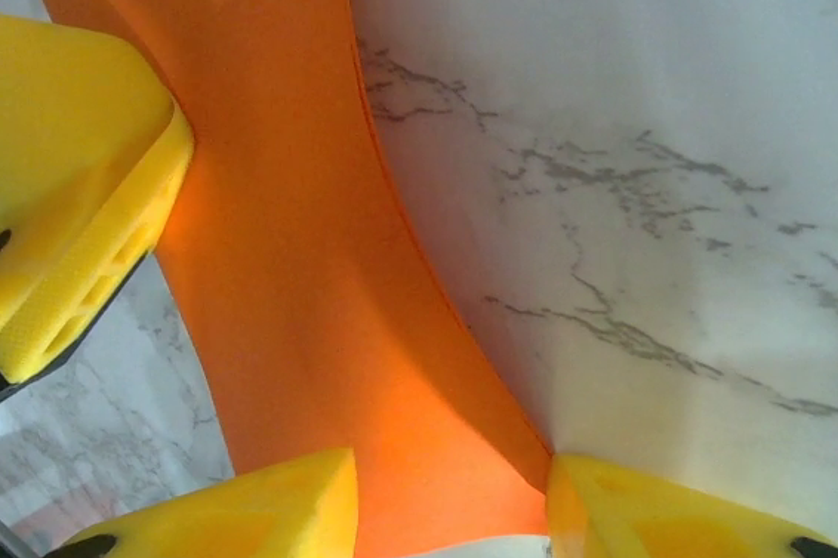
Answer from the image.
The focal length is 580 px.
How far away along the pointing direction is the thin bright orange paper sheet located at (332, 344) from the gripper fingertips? 2.2 centimeters.
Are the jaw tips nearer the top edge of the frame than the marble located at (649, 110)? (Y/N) N.
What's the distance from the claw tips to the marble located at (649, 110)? 6.3 centimeters.
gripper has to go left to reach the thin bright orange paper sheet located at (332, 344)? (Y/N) Y.
